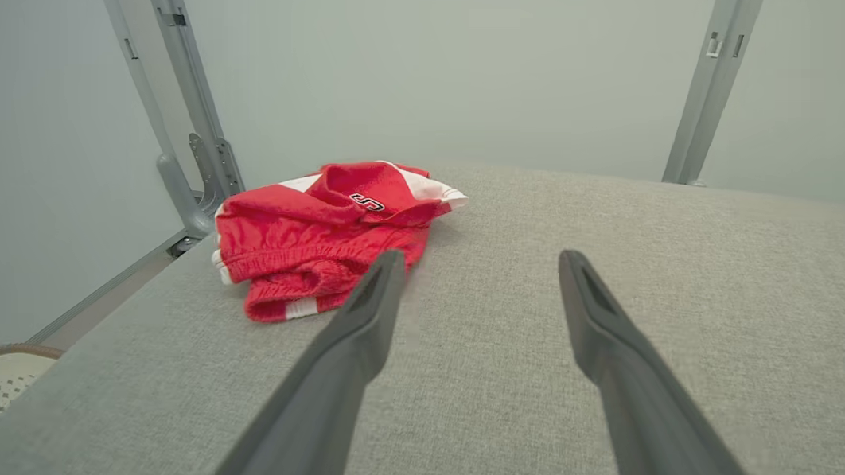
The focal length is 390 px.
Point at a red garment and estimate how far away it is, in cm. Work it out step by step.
Pixel: (308, 228)
Edge pixels: (220, 272), (463, 194)
Span in the image = √((463 - 220)² + (272 - 194)²) = 255 px
True span ≈ 17.0 cm
Distance = focal length × true span / span in the image = 390 × 17.0 / 255 = 26.0 cm
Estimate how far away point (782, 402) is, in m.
0.20
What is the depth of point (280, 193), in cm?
27.4
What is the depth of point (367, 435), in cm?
18.6
